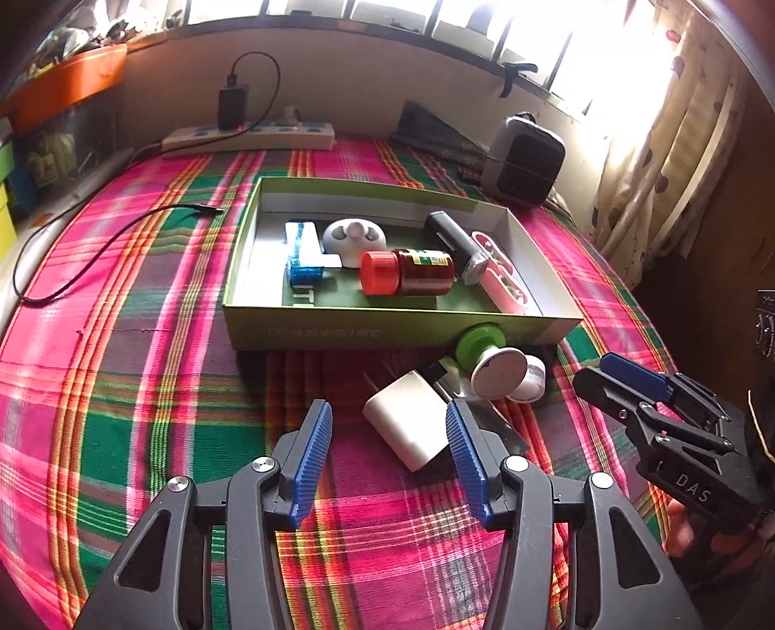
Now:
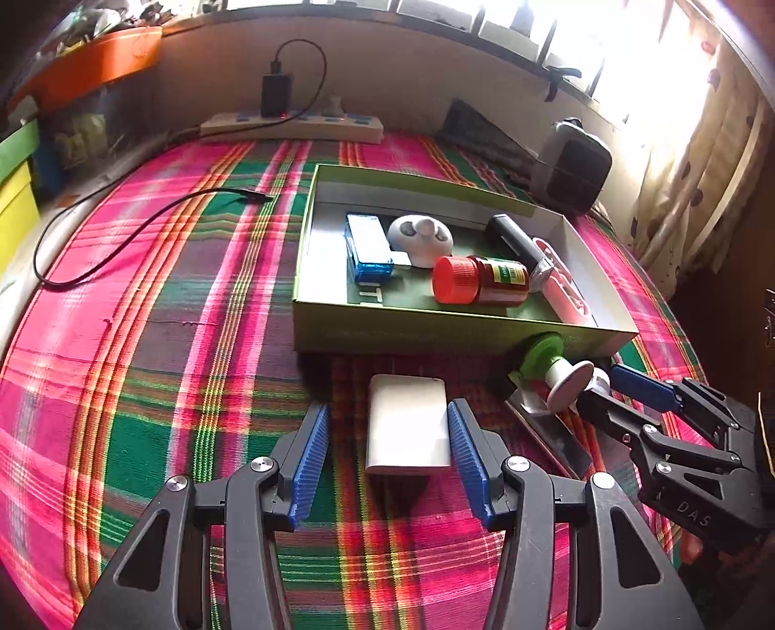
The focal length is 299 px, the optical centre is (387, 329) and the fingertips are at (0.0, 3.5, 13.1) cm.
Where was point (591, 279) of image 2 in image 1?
[535, 270]
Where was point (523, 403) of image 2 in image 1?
[457, 391]
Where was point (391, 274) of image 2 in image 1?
[323, 275]
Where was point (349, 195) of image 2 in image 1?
[292, 204]
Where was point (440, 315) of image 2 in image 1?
[368, 311]
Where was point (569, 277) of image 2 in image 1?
[510, 269]
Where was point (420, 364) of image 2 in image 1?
[351, 357]
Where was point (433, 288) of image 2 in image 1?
[362, 285]
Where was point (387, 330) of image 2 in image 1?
[317, 328]
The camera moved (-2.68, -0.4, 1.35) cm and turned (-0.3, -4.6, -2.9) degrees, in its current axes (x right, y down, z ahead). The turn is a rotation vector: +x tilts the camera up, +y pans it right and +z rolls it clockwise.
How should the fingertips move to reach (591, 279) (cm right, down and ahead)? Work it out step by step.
Match in image 1: (535, 270)
Lens distortion: too large to triangulate
Depth: about 22.2 cm
Right of the camera: about 18.4 cm
Down from the camera: about -4.5 cm
Offset = (right, down, depth) - fingertips = (18.4, -4.5, 22.2) - (0.0, 3.5, 13.1) = (18.4, -8.0, 9.1) cm
Between the fingers? no
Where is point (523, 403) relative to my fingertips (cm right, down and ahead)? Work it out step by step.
Match in image 1: (457, 391)
Lens distortion: too large to triangulate
Depth: about 14.2 cm
Right of the camera: about 7.1 cm
Down from the camera: about 3.9 cm
Offset = (right, down, depth) - fingertips = (7.1, 3.9, 14.2) - (0.0, 3.5, 13.1) = (7.1, 0.4, 1.1) cm
Between the fingers? no
